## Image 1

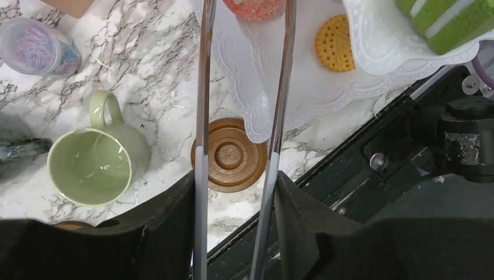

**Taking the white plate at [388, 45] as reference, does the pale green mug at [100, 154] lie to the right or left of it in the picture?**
left

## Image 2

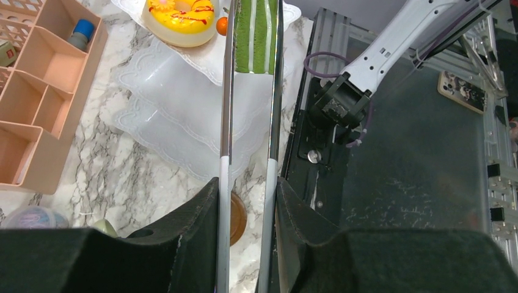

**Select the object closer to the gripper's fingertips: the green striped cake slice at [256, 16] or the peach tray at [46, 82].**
green striped cake slice

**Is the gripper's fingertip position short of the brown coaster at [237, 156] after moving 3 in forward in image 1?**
yes

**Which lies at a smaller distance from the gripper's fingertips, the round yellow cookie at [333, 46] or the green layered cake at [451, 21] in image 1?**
green layered cake

